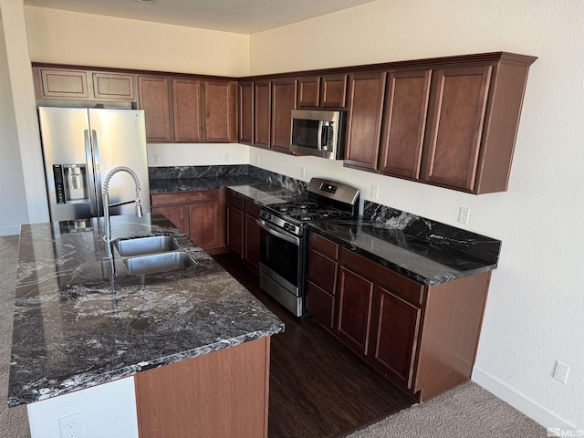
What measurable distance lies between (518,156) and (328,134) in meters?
1.40

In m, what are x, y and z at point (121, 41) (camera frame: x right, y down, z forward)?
(-1.90, -1.98, 4.39)

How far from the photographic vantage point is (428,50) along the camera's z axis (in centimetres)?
281

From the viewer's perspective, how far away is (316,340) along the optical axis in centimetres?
322

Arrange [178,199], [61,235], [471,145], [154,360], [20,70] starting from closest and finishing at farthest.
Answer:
[154,360] < [471,145] < [61,235] < [20,70] < [178,199]

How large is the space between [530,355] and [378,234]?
1253 millimetres

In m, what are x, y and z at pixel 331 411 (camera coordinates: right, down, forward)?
(0.25, 1.20, 2.47)

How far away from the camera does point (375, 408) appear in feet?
8.22

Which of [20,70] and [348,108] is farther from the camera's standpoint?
[20,70]

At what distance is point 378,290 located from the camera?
2.64 metres

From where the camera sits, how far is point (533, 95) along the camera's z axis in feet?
7.40

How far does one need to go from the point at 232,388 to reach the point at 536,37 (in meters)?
2.43

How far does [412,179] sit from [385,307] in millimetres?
874

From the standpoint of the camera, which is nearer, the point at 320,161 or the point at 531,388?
the point at 531,388

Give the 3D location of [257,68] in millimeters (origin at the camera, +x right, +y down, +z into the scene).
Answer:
(-437, -1916, 5031)

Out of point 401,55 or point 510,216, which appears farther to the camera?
point 401,55

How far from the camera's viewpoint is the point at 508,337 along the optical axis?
2543 millimetres

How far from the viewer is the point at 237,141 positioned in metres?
4.96

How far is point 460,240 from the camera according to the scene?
2.73 meters

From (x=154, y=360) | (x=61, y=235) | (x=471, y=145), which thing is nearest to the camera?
(x=154, y=360)

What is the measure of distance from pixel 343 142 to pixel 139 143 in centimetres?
218

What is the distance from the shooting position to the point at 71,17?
4.11m

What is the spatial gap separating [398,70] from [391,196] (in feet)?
3.36
